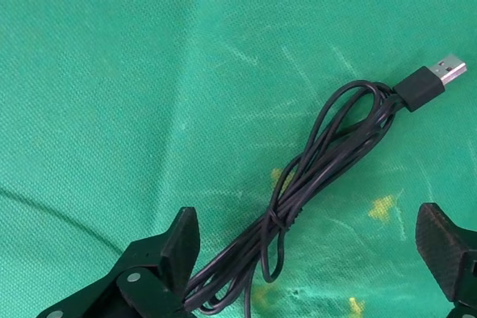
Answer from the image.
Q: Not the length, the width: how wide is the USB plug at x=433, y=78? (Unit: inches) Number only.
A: 0.6
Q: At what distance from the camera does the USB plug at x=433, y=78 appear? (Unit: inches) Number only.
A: 6.4
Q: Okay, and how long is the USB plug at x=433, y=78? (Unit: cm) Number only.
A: 3.3
